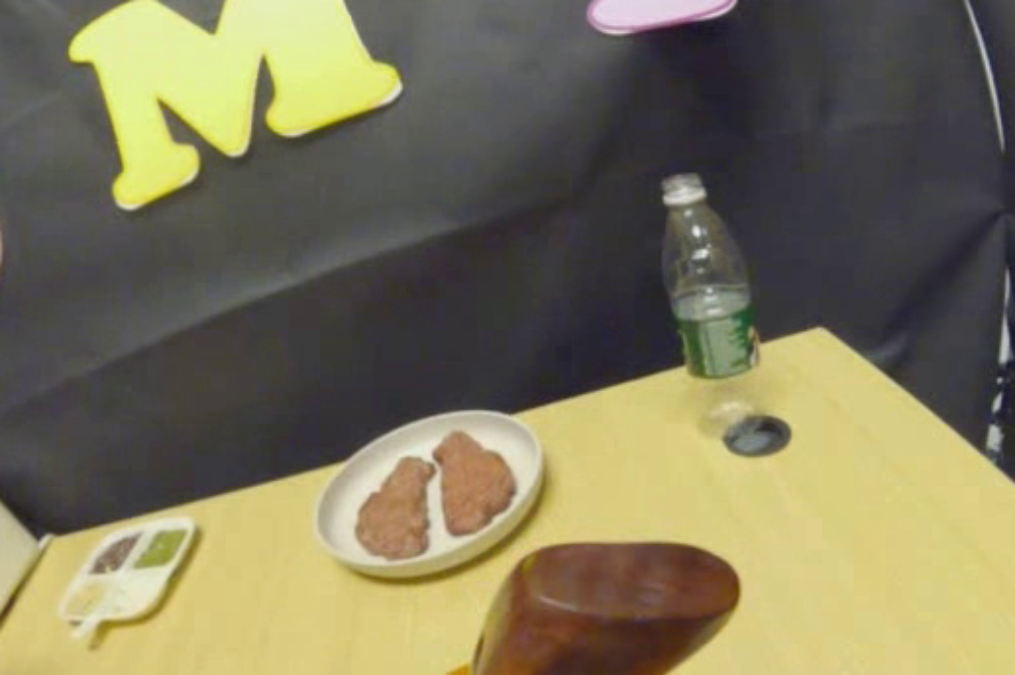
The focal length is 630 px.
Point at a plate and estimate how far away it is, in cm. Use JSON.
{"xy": [495, 430], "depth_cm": 56.5}
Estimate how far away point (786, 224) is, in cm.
65.3
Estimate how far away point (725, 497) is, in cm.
42.6
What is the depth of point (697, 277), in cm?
42.4
